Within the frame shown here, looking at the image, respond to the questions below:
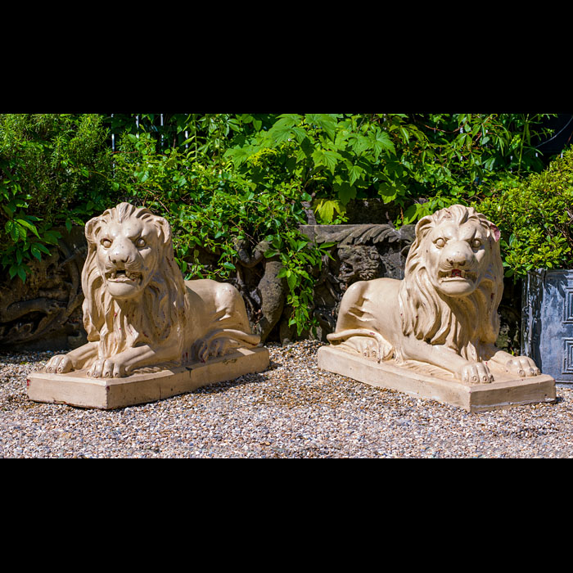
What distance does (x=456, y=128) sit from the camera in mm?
7281

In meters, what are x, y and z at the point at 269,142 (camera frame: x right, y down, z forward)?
(-0.16, -1.38, 6.77)

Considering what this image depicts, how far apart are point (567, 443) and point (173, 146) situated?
17.8ft

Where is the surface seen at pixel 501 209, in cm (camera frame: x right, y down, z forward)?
(173, -62, 572)

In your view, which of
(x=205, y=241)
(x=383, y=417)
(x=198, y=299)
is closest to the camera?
(x=383, y=417)

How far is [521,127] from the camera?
738 centimetres

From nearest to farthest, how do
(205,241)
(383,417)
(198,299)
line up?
1. (383,417)
2. (198,299)
3. (205,241)

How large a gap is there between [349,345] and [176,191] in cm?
225

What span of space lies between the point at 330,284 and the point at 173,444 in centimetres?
296

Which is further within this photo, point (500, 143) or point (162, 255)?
point (500, 143)

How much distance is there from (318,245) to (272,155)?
3.46 feet

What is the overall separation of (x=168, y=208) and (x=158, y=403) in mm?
2438

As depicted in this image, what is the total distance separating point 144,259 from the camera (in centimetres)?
452

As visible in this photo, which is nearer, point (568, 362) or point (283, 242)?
point (568, 362)

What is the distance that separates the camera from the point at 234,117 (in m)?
7.50

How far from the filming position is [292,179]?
682 centimetres

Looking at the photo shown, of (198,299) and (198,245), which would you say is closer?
(198,299)

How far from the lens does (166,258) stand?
4754 millimetres

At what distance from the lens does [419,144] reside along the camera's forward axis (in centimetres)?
702

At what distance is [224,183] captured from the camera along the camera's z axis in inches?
262

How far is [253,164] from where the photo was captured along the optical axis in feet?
22.4

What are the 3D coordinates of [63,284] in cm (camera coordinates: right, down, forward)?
(-200, -2, 635)

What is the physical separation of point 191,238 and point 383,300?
6.15 ft
